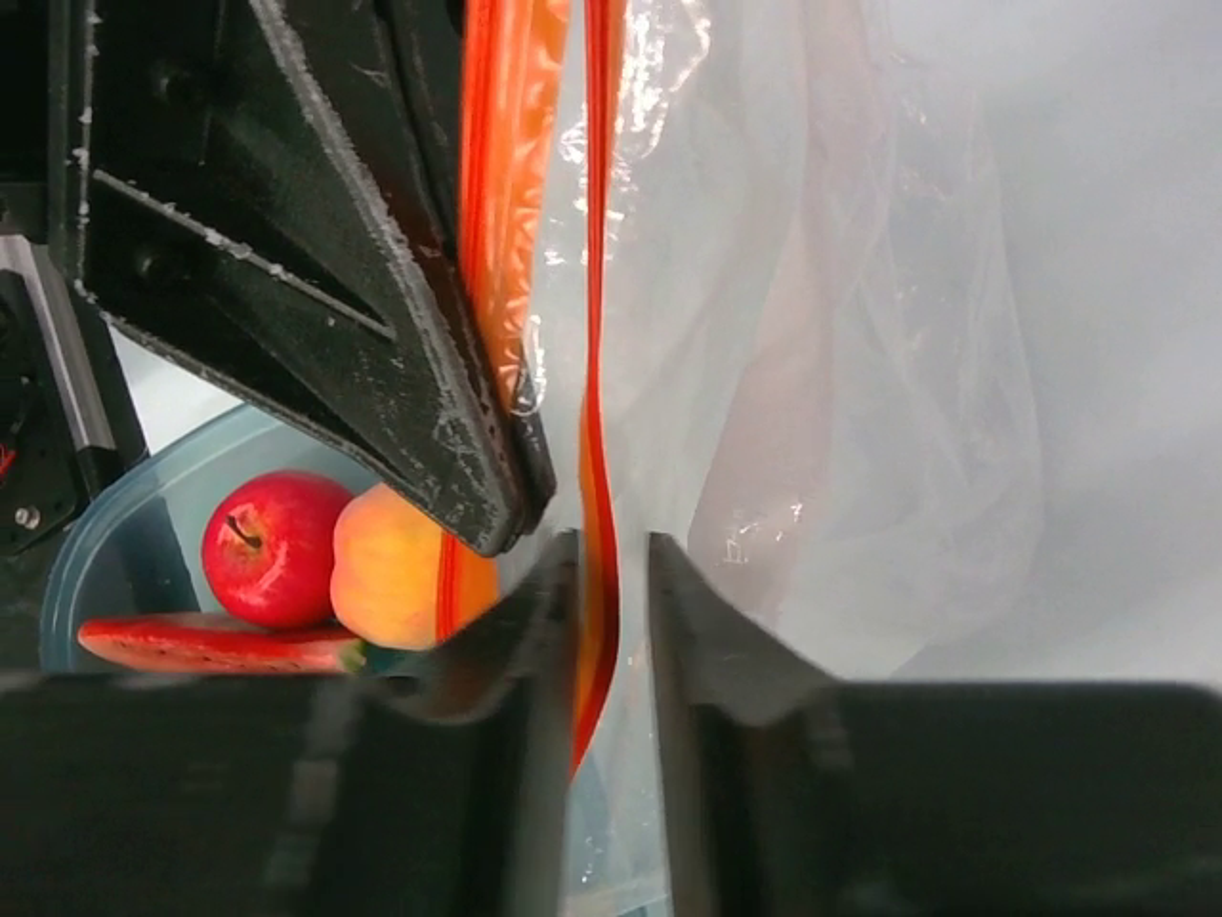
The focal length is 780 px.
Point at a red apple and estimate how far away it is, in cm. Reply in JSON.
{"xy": [270, 554], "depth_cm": 35.9}
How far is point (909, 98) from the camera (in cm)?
36.9
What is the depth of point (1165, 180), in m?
0.338
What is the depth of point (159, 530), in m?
0.396
